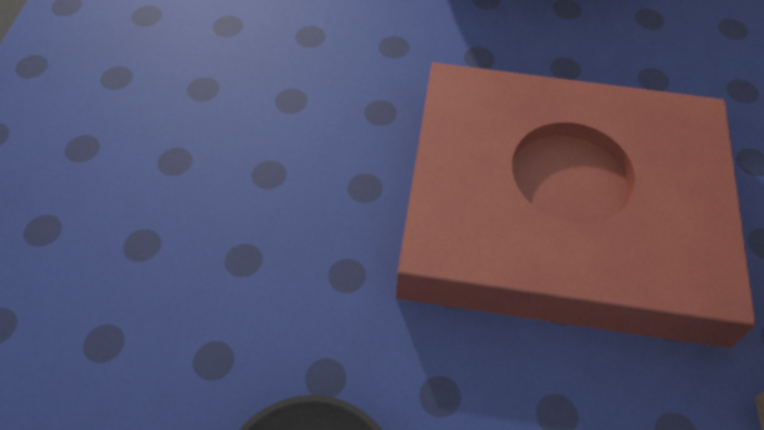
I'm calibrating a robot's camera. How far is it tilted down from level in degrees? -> 59
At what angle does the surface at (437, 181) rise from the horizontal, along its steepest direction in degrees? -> 0
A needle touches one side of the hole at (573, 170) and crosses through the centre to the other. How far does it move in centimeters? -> 4
